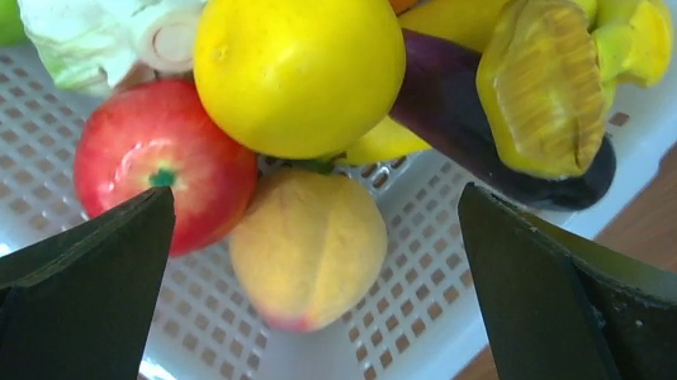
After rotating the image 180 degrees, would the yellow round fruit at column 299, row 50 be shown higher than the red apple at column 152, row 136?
No.
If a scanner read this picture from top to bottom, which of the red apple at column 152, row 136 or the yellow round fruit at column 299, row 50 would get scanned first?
The yellow round fruit.
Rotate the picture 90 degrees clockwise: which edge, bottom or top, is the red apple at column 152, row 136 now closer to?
Top.
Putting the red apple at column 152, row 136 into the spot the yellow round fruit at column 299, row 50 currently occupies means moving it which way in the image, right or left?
Right.
